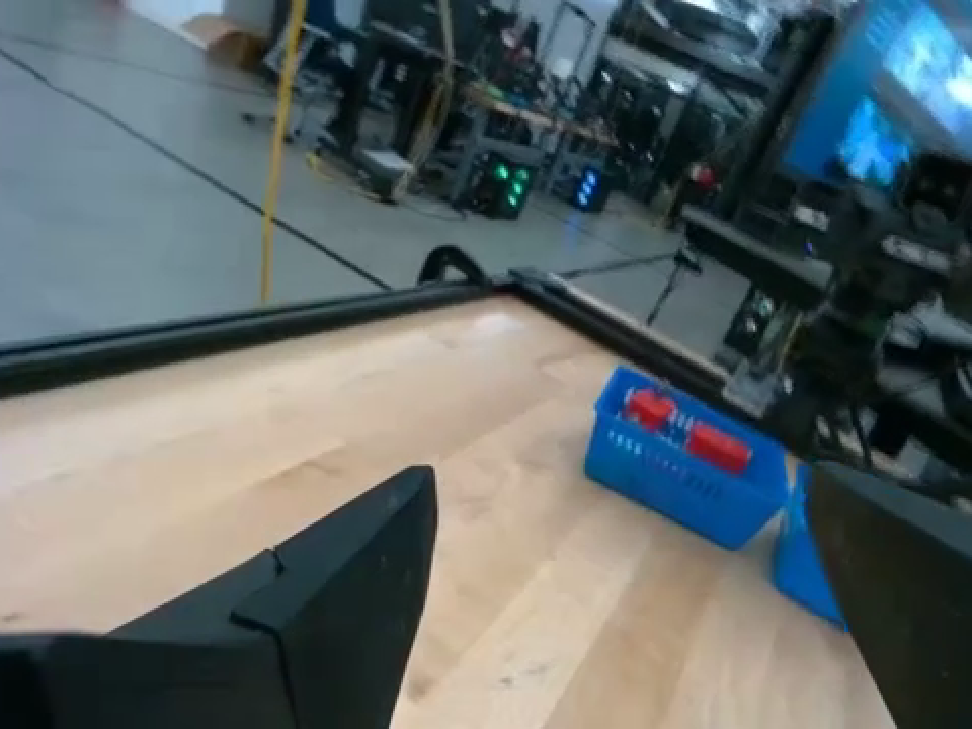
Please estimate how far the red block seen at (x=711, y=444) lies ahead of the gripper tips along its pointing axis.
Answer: Around 34.1 centimetres forward.
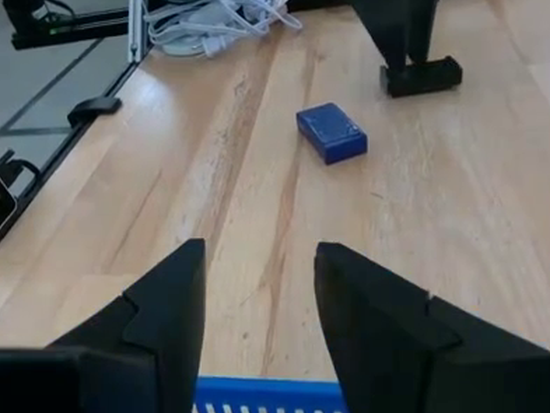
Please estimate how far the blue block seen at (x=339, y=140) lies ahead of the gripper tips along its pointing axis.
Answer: Around 23.7 centimetres forward.
